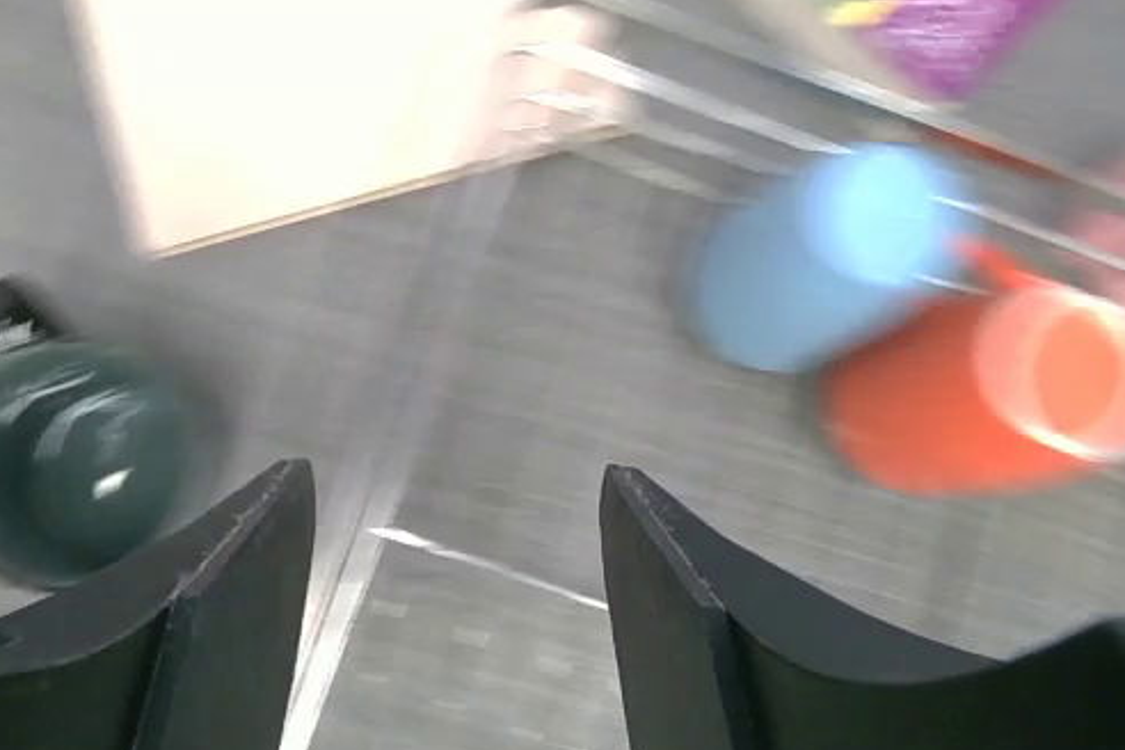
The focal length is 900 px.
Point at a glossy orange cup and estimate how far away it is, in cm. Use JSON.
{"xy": [1027, 385], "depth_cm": 30.0}
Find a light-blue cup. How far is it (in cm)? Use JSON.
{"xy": [824, 264], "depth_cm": 30.3}
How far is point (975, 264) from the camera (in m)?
0.330
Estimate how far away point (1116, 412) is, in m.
0.300
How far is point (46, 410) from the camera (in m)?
0.330
